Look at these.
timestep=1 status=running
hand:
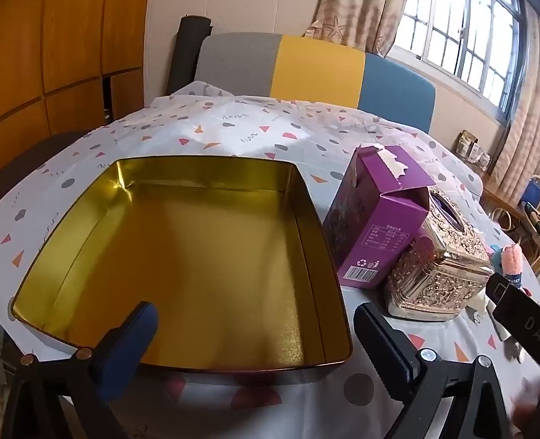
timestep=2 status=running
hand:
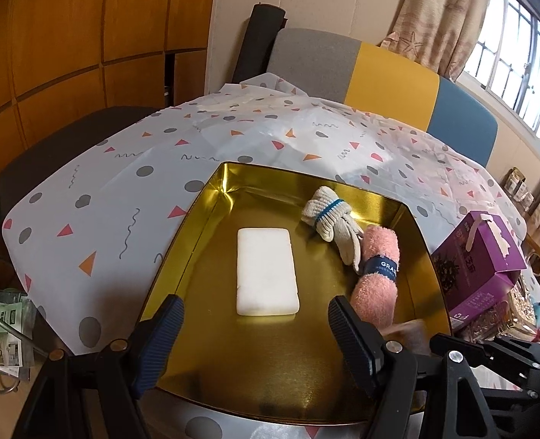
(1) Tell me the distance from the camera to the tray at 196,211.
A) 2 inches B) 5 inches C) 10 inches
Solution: C)
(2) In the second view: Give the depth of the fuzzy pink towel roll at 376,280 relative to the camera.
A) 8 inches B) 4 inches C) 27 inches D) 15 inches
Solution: A)
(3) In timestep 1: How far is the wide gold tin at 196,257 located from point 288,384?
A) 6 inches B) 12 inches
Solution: A)
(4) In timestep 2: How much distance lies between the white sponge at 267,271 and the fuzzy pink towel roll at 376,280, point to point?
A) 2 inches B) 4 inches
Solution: B)
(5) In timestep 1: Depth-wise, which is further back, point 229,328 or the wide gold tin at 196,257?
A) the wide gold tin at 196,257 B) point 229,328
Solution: A)
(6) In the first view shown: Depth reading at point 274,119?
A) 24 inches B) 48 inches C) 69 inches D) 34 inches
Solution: A)
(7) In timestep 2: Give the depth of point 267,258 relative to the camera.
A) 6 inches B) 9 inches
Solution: B)
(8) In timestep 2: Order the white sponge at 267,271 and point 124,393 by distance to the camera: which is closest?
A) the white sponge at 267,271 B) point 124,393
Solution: B)
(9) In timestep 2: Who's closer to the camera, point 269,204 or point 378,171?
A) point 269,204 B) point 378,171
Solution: A)
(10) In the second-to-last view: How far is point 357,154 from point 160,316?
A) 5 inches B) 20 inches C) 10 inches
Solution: C)
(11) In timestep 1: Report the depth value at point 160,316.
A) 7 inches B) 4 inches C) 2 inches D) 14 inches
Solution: A)
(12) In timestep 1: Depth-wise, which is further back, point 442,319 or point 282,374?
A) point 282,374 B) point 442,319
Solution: B)
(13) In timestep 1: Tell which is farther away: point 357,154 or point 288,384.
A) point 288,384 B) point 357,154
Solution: B)
